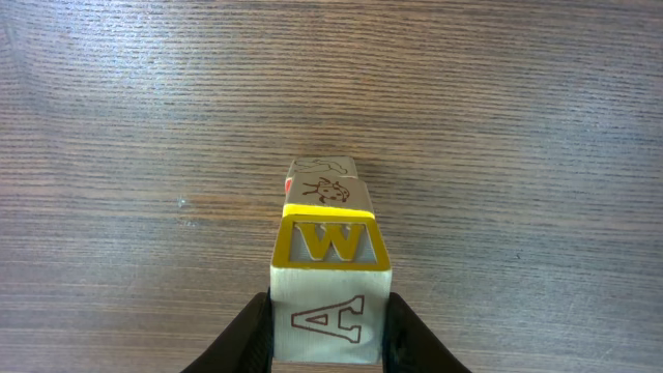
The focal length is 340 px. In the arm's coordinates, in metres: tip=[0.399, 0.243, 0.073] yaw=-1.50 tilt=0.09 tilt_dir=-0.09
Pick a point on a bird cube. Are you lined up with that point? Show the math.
Bird cube: at (318, 166)
Where the gripper would land: (327, 308)
Offset right in the image ≈ -0.003 m
Offset up in the image ≈ 0.022 m
Image right, in the arm's axes = (cos(yaw), sin(yaw)) = (cos(-1.50), sin(-1.50)) = (0.071, -0.997)
Image up, in the arm's axes = (-sin(yaw), cos(yaw)) = (0.997, 0.071)
Move = offset right * image right + offset up * image up = -0.003 * (0.071, -0.997) + 0.022 * (0.997, 0.071) = (0.022, 0.005) m
Goal = tip + move = (0.399, 0.243) + (0.022, 0.005) = (0.421, 0.248) m
Distance to move = sqrt(0.022^2 + 0.005^2) = 0.023 m
Lined up (within 0.02 m)? 0.023 >= 0.02, so no
